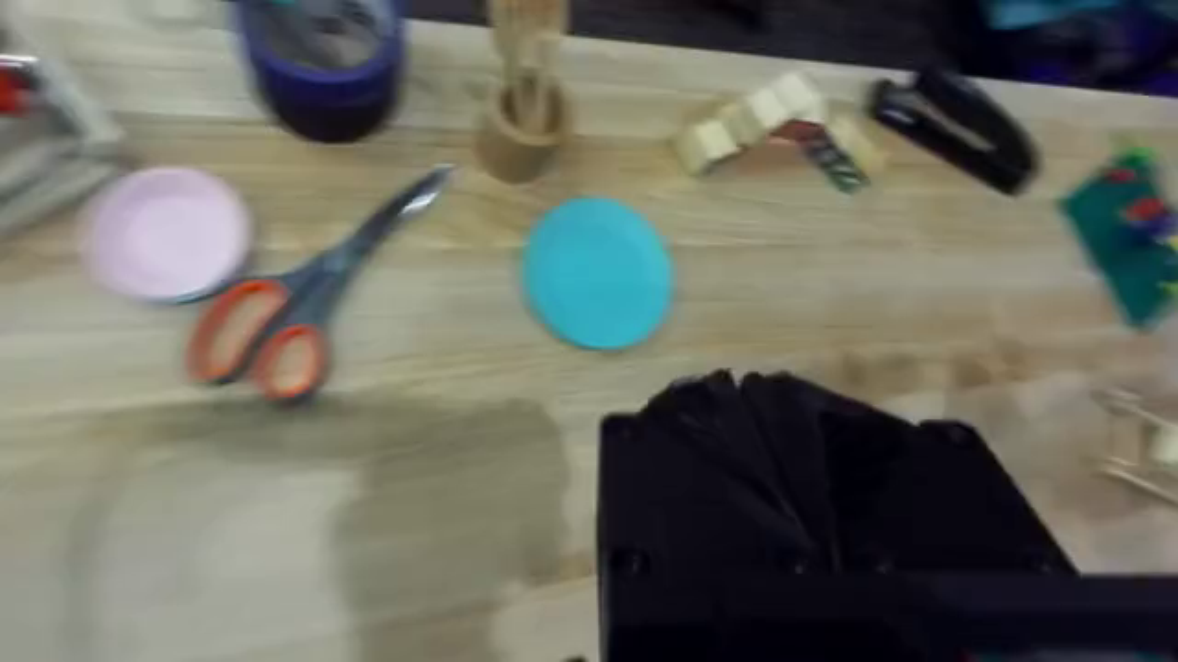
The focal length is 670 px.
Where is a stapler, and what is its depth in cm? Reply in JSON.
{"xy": [987, 146], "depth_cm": 62.8}
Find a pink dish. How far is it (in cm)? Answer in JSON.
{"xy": [166, 236], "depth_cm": 39.5}
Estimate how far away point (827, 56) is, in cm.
180.4
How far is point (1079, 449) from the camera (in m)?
0.63
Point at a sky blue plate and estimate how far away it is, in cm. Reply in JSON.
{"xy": [599, 273], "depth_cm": 49.4}
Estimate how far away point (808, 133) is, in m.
0.58
